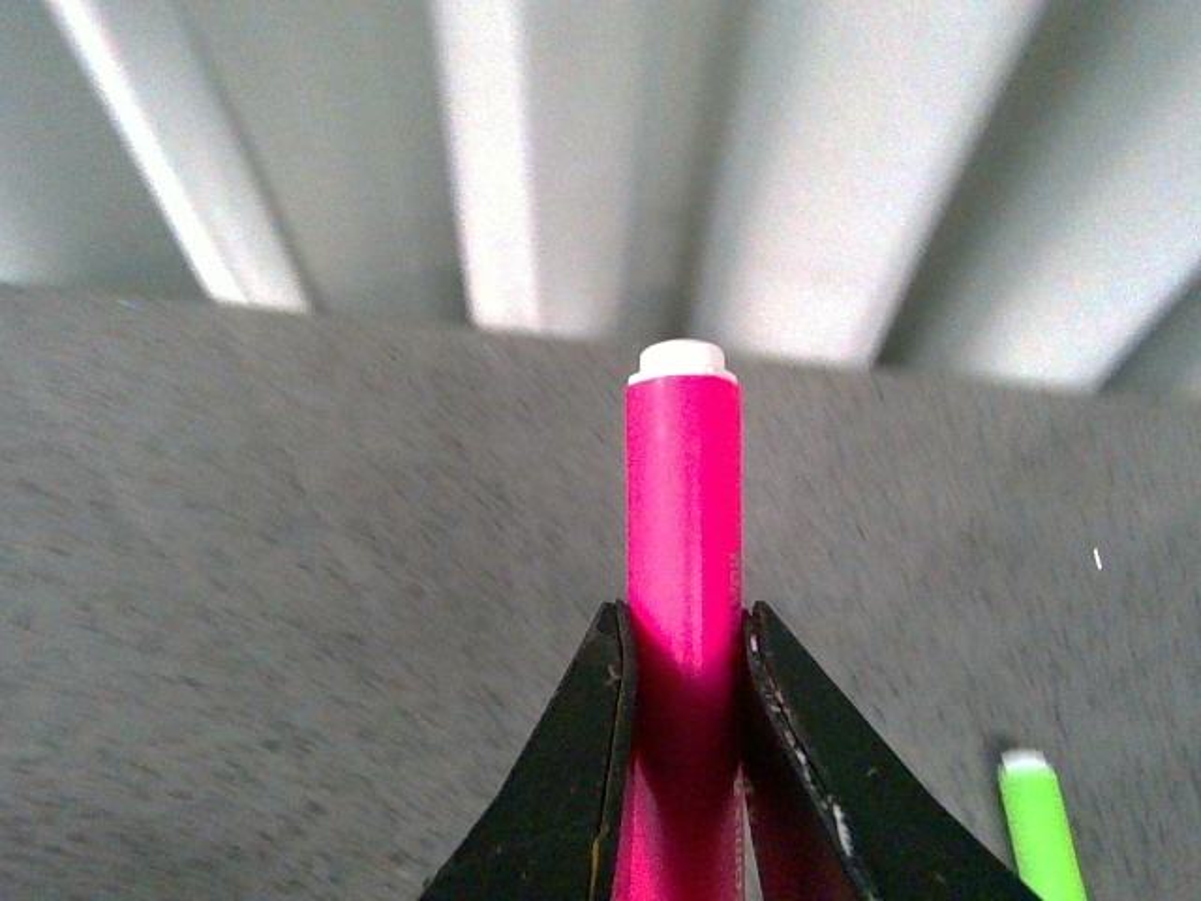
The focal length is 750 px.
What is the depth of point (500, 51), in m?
0.224
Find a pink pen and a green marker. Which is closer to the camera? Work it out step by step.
Pink pen: pixel (682, 826), depth ≈ 8.6 cm
Green marker: pixel (1040, 834), depth ≈ 20.6 cm
Comparison: 8.6 < 20.6
Closer: pink pen
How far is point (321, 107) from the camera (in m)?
0.272
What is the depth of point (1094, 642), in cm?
24.6
